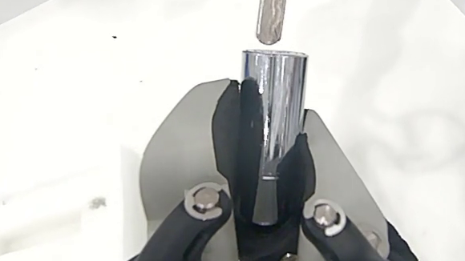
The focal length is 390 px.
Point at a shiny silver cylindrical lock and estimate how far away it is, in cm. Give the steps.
Pixel: (276, 77)
Edge pixels: (266, 224), (275, 51)
Size in the image = sqrt((275 - 266)**2 + (224 - 51)**2) = 173 px
Real size ~ 4.8 cm
Depth = focal length * real size / size in the image = 390 * 4.8 / 173 = 10.8 cm
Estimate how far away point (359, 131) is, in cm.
35.0
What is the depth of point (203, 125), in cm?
9.8
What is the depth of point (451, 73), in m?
0.356
